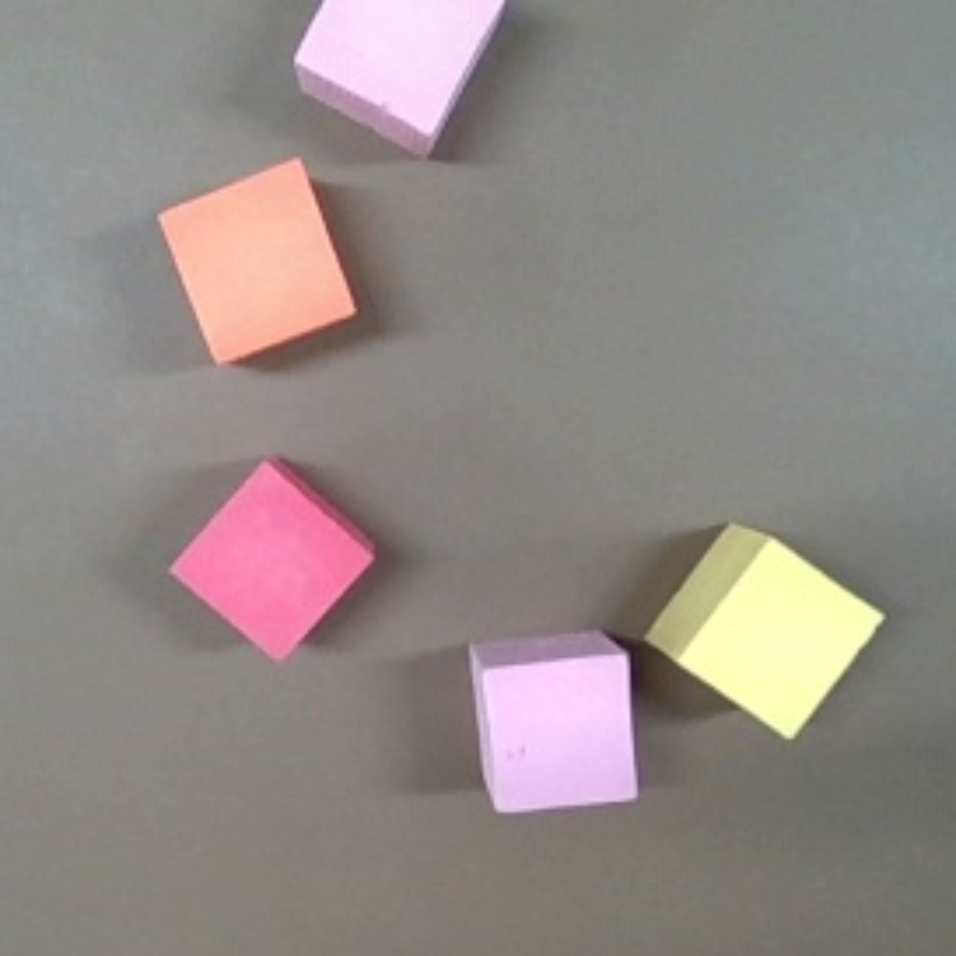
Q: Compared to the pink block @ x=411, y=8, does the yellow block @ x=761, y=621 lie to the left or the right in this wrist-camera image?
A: Right
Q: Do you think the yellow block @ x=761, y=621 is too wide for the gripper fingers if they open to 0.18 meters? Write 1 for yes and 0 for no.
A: 0
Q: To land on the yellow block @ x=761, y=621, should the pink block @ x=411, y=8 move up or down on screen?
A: Down
